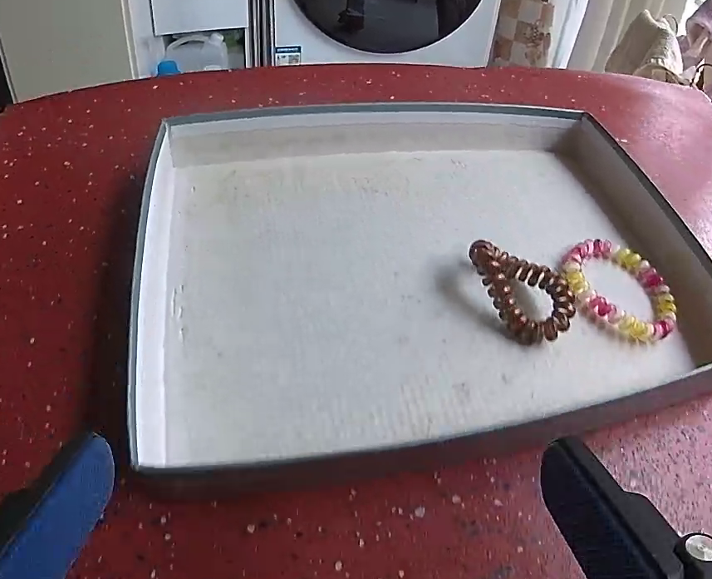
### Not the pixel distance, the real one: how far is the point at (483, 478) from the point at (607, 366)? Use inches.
Close to 3.5 inches.

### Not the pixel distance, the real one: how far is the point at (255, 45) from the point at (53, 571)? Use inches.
Close to 43.3 inches.

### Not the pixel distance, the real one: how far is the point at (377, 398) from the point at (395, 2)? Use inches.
Close to 45.4 inches.

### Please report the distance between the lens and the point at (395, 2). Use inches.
Approximately 43.2 inches.

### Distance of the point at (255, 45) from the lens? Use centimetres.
It's 99.7 centimetres away.

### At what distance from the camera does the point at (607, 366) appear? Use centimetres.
That's 22.8 centimetres.

